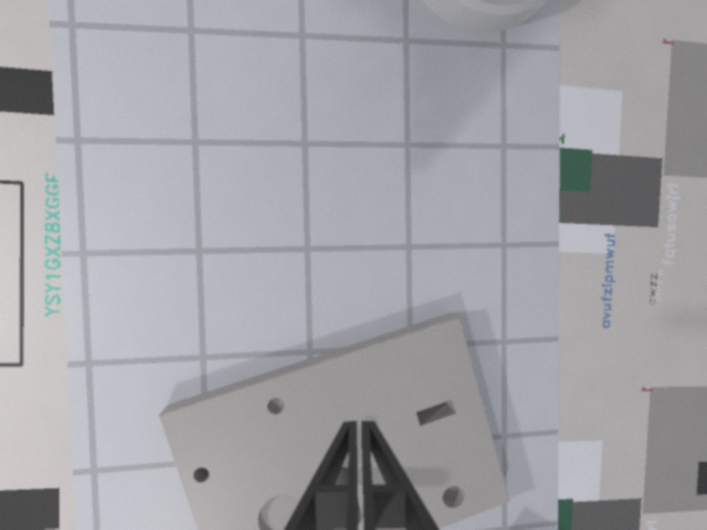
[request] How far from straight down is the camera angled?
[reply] 8 deg
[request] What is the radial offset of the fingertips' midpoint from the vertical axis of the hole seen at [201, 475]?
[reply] 9 cm
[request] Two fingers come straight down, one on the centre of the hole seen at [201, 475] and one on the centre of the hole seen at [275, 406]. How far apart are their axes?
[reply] 5 cm
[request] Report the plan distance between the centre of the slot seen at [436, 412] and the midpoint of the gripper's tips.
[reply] 6 cm
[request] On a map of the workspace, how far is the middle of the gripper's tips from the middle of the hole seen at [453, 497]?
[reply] 10 cm
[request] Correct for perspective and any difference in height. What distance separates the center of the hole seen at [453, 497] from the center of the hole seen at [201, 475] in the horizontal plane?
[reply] 13 cm
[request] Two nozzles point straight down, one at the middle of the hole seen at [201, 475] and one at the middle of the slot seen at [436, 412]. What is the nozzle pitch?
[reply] 12 cm
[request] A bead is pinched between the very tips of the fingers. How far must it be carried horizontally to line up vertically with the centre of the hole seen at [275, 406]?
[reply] 4 cm
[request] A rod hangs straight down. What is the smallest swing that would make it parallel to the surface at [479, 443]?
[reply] 90 deg
